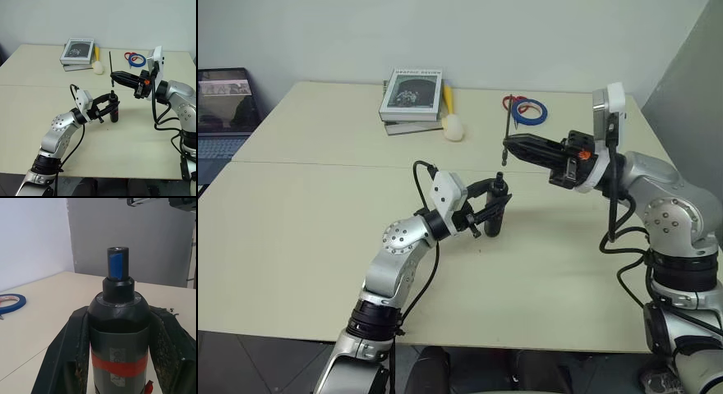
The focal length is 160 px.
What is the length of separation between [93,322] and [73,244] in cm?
80.0

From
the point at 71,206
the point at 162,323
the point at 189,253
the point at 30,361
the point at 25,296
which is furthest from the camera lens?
the point at 189,253

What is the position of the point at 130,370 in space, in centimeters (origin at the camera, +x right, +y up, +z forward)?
(1.7, -3.9, 8.4)

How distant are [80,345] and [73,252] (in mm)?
821

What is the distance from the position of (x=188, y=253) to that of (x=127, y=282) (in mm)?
1115

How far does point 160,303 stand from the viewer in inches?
16.08

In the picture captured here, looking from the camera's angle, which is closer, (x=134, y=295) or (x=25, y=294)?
(x=134, y=295)

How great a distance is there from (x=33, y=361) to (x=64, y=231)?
26.17 inches

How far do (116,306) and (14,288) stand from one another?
629 mm

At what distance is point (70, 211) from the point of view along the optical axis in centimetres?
76.8

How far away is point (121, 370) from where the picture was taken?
8.4 cm

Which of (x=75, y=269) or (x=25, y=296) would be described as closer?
(x=25, y=296)

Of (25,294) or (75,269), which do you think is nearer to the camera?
(25,294)

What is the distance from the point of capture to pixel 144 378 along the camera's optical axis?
98mm

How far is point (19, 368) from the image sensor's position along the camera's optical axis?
0.807ft

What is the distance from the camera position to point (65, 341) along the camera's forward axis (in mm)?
66

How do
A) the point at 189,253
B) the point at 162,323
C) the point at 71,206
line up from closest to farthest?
the point at 162,323 → the point at 71,206 → the point at 189,253

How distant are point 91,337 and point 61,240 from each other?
763 mm

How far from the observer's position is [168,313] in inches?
3.10

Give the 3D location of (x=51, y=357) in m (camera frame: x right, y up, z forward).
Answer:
(-0.018, -0.024, 0.064)

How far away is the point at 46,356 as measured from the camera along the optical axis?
0.212ft

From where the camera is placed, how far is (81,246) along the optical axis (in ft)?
2.63

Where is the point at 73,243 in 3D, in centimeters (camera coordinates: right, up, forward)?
(-12.4, 26.6, 82.1)
